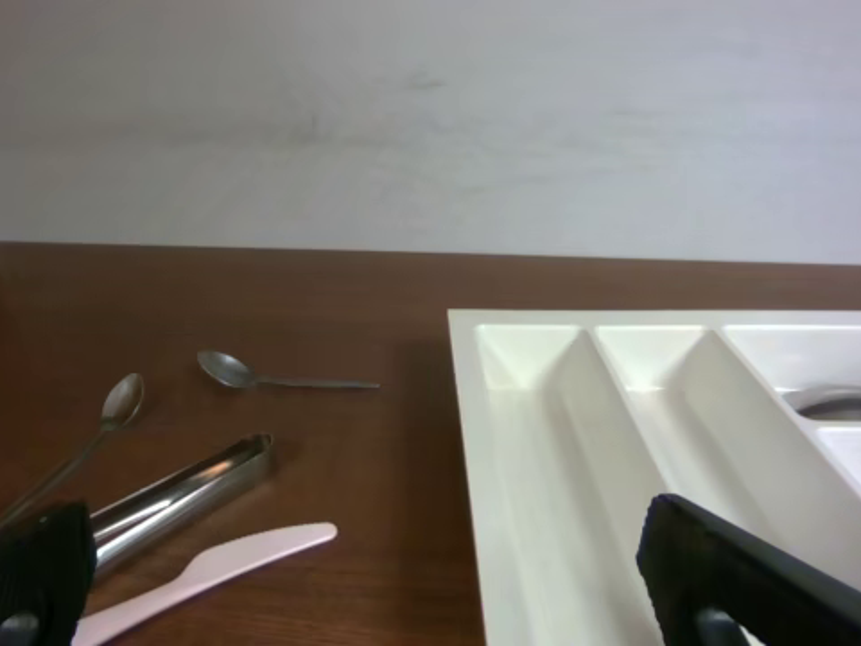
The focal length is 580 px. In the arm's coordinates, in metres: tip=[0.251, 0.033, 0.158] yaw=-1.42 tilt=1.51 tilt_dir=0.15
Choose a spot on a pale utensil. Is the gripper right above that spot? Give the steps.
Pale utensil: pixel (255, 549)
Going straight down, the gripper lands: below the image
Gap right in the image ≈ -0.062 m
Gap up in the image ≈ 0.134 m
Image right, in the arm's axes = (cos(yaw), sin(yaw)) = (cos(-1.42), sin(-1.42)) = (0.150, -0.989)
Image up, in the arm's axes = (-sin(yaw), cos(yaw)) = (0.989, 0.150)
Move = gap right × image right + gap up × image up = -0.062 × (0.150, -0.989) + 0.134 × (0.989, 0.150) = (0.123, 0.081) m
Goal = tip + move = (0.251, 0.033) + (0.123, 0.081) = (0.374, 0.114) m
Distance to move = √(0.123² + 0.081²) = 0.147 m
Lined up (within 0.02 m)? 0.147 ≥ 0.02, so no
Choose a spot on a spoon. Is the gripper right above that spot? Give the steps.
Spoon: pixel (219, 365)
Going straight down, the gripper lands: below the image
Gap right in the image ≈ -0.112 m
Gap up in the image ≈ 0.286 m
Image right, in the arm's axes = (cos(yaw), sin(yaw)) = (cos(-1.42), sin(-1.42)) = (0.150, -0.989)
Image up, in the arm's axes = (-sin(yaw), cos(yaw)) = (0.989, 0.150)
Move = gap right × image right + gap up × image up = -0.112 × (0.150, -0.989) + 0.286 × (0.989, 0.150) = (0.266, 0.154) m
Goal = tip + move = (0.251, 0.033) + (0.266, 0.154) = (0.517, 0.187) m
Distance to move = √(0.266² + 0.154²) = 0.307 m
Lined up (within 0.02 m)? 0.307 ≥ 0.02, so no
